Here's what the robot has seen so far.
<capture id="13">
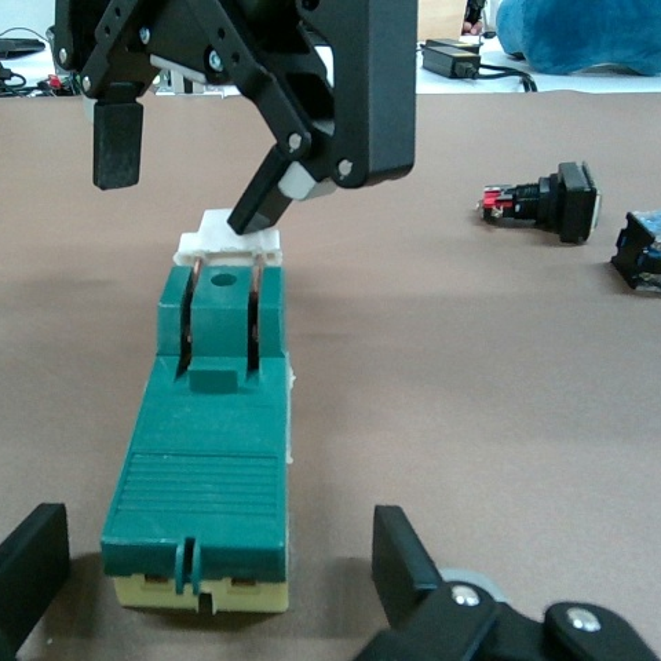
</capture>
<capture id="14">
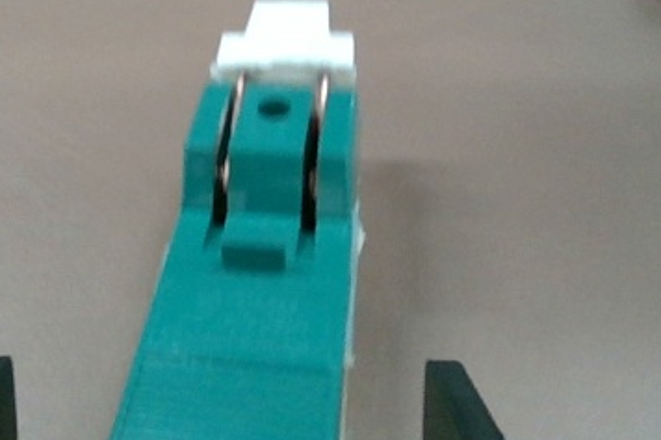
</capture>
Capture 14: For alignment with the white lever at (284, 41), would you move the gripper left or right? Right
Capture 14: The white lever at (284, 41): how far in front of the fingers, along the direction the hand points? 0.048 m
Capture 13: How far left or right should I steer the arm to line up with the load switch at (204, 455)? Left 0.002 m
